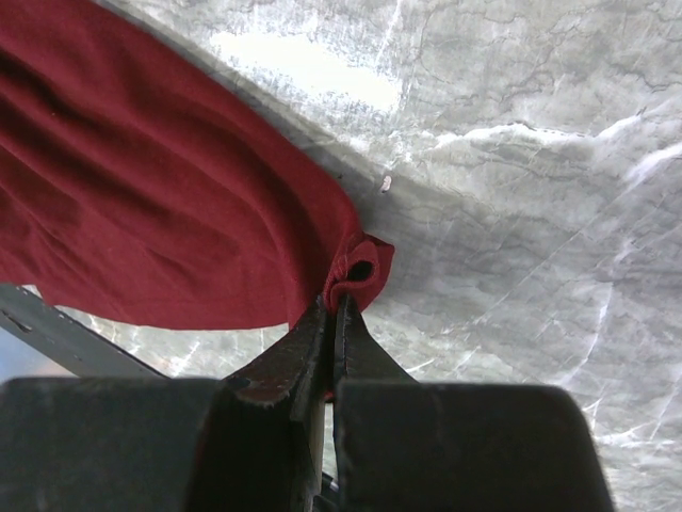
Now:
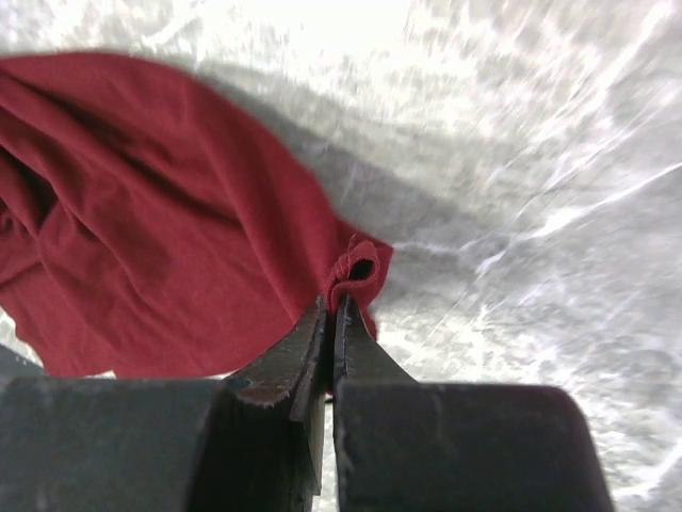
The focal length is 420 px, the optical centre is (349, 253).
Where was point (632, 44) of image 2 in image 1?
out of view
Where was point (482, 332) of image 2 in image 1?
[615, 283]
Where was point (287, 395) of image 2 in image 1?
on the gripper
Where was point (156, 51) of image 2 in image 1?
out of view
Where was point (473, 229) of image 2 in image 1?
[635, 94]
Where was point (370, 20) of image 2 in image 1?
out of view
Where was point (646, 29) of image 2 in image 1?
out of view
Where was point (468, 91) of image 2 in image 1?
out of view
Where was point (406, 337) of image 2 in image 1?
[480, 285]
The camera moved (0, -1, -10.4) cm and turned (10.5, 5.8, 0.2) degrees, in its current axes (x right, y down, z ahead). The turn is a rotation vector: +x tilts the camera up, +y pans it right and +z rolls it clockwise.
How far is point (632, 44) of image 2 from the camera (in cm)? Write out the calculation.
In image 1: out of view, so can't triangulate
Depth: about 18.3 cm
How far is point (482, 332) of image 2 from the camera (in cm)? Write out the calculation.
In image 1: (615, 283)
Lens distortion: small
Without the rotation = (615, 283) rotated by (-10.5, -5.8, -0.2) degrees = (566, 357)
Parallax in x = 566 - 482 = 84 px
Pixels from centre = 566 - 349 = 217 px
Depth = (focal length * move right - pixels from centre * move ahead) / parallax = (420 * 0 - 217 * (-10.4)) / 84 = (0 - (-2256.8)) / 84 = 2256.8 / 84 = 26.9 cm
